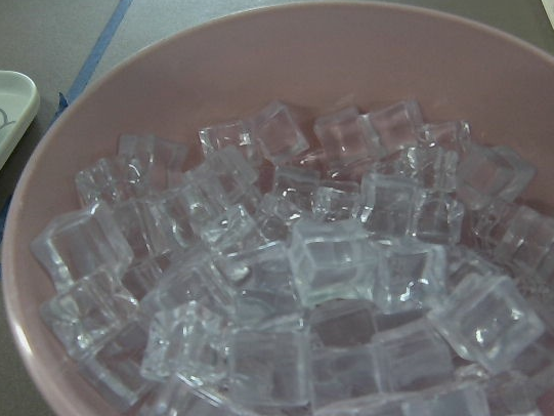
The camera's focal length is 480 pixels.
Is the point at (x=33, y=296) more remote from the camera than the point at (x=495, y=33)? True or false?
False.
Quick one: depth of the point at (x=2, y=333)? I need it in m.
0.228 meters.
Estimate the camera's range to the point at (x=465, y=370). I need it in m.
0.143 meters.
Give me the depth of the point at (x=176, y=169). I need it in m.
0.207 meters.
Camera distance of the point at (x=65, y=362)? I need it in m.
0.132 meters.
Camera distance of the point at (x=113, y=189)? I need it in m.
0.184 meters.
